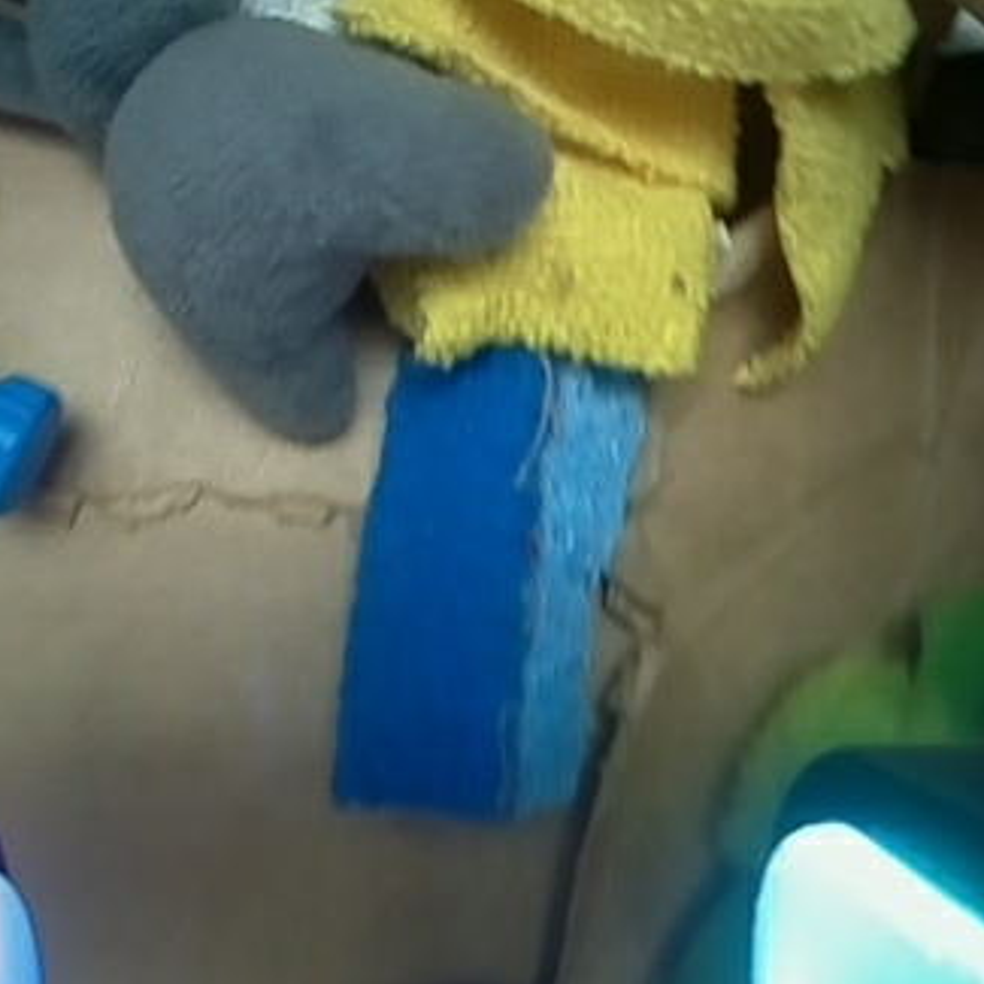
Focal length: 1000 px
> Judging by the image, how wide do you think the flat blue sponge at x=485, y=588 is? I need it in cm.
3.0 cm
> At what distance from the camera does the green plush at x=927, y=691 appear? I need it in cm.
13.1 cm
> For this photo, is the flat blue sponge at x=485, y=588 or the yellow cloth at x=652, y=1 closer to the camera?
the yellow cloth
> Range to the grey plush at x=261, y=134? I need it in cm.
9.8 cm
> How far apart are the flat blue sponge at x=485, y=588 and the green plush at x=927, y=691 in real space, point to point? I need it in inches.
2.5 in
